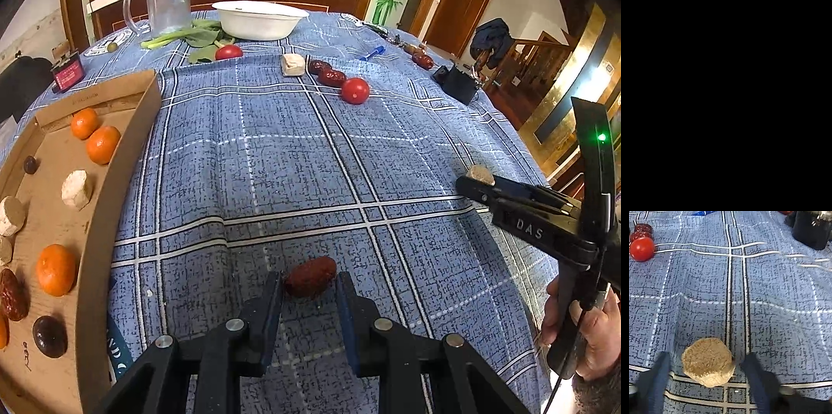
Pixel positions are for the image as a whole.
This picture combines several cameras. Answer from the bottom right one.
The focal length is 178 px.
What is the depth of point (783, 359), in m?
0.122
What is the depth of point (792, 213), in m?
0.220
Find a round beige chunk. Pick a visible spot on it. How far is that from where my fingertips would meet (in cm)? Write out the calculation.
Where the fingertips would meet: at (707, 358), depth ≈ 12.9 cm
Round beige chunk: at (707, 361), depth ≈ 10.3 cm
Ahead = object depth - fingertip depth = 10.3 - 12.9 = -2.6 cm
Right of the fingertips ≈ 0.0 cm
Down from the fingertips ≈ -0.5 cm
Total distance = √(ahead² + right² + down²) = √((-2.6)² + 0.0² + (-0.5)²) = 2.6 cm
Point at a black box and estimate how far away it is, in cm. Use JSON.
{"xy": [813, 228], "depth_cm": 18.1}
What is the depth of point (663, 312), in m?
0.154
